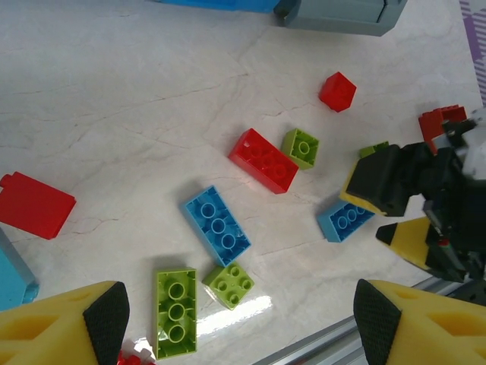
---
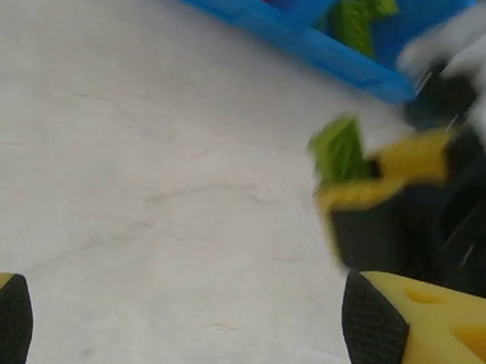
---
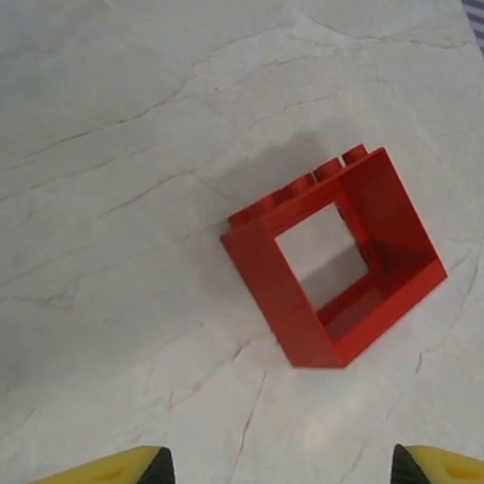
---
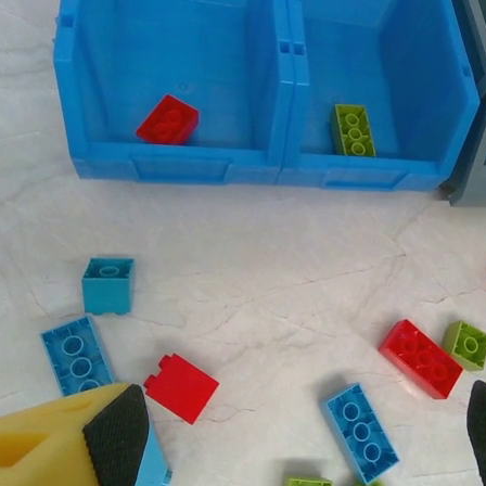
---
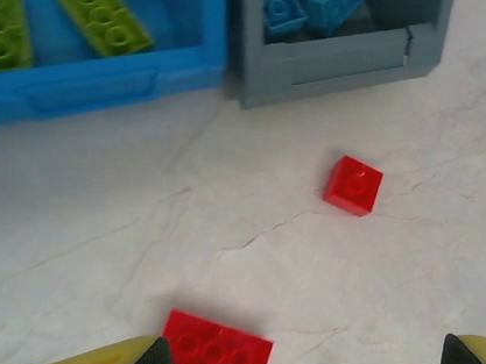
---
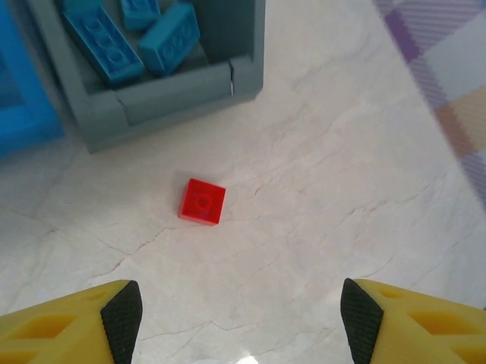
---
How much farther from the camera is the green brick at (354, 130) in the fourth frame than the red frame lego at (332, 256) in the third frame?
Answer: 7.4 in
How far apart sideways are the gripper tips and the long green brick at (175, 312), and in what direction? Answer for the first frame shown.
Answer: left 2.0 in
